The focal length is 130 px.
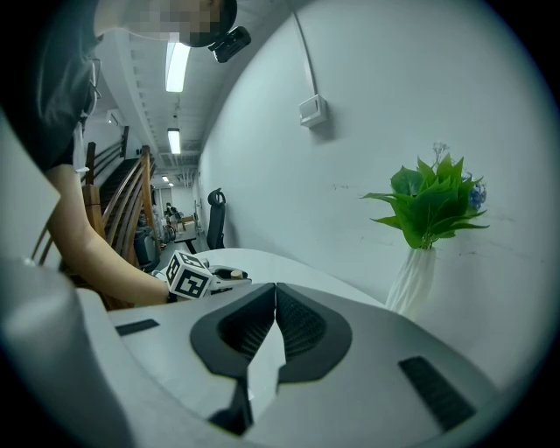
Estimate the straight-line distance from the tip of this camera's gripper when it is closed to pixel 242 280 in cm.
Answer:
24.5

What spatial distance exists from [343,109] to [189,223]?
14.441ft

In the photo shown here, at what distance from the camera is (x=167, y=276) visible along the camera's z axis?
0.212m

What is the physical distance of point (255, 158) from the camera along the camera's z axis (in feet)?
2.429

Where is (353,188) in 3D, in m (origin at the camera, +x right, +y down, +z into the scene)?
(0.210, -0.096, 0.344)

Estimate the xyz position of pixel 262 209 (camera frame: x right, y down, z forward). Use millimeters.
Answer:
(-103, -75, 774)

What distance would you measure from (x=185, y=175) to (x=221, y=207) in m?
3.346

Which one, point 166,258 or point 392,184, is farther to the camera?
point 166,258

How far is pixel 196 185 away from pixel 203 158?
4.064 feet

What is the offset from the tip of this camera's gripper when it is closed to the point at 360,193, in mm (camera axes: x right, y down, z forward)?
(232, -132, 222)

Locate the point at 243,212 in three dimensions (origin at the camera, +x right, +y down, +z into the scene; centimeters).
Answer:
(-27.7, -7.8, 100.4)

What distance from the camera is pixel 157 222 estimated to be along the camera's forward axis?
8.213 feet

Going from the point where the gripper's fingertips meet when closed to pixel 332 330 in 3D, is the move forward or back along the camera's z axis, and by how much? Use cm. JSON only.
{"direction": "back", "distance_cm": 5.6}

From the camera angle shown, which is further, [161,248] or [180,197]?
[180,197]

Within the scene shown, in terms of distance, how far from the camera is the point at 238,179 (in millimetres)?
1002

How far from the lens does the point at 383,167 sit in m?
0.267

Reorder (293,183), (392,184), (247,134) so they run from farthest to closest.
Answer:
(247,134) > (293,183) > (392,184)

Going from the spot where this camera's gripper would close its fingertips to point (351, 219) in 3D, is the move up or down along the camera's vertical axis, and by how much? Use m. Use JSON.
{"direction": "up", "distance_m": 0.062}

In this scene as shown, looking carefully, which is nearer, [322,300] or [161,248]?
[322,300]

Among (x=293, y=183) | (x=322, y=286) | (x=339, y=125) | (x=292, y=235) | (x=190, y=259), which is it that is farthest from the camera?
(x=292, y=235)

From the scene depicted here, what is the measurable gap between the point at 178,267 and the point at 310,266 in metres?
0.464

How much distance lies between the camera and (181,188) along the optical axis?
11.269ft

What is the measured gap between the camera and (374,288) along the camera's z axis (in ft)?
1.060

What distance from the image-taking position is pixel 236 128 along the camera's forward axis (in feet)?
2.988

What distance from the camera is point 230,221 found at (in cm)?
134.1

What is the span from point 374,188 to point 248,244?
3.087 ft

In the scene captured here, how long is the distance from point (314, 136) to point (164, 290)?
0.602 meters
